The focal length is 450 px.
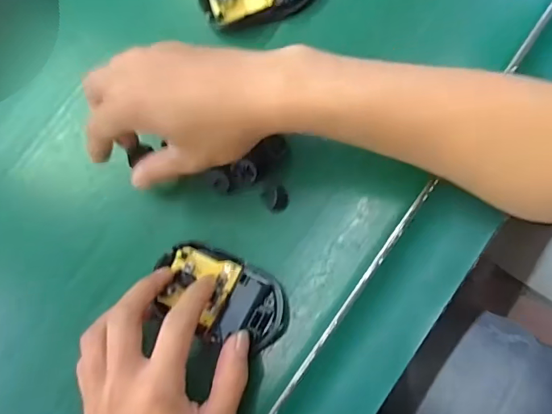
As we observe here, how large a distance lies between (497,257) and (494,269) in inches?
1.14

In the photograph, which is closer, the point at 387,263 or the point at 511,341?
the point at 387,263

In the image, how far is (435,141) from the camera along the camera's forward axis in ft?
0.806

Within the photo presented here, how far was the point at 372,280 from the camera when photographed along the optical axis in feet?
0.986

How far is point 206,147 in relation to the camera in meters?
0.277

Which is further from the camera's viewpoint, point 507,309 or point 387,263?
point 507,309

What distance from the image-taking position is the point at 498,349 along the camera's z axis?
0.444m

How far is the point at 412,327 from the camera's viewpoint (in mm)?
288

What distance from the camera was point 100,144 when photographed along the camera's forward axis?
0.309 metres

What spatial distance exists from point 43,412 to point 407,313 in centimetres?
39.4

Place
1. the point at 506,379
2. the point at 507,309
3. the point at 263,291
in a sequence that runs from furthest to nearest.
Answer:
the point at 507,309
the point at 506,379
the point at 263,291

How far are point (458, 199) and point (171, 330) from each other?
20.1cm

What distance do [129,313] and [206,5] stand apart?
0.248 metres

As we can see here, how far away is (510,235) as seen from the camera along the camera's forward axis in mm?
968

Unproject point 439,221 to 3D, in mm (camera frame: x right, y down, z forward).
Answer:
(111, 9, 294)

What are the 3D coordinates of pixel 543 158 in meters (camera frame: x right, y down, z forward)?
(0.148, -0.027, 0.233)

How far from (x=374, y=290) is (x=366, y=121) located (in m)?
0.115

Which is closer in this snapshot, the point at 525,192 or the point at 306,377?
the point at 525,192

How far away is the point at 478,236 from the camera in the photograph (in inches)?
11.38

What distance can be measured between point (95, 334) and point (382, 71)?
0.229m

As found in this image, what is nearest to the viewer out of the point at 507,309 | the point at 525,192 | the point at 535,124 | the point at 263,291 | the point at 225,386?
the point at 535,124

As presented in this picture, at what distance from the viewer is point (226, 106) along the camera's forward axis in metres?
0.264

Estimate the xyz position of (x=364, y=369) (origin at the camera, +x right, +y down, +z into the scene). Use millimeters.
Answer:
(58, 107, 288)
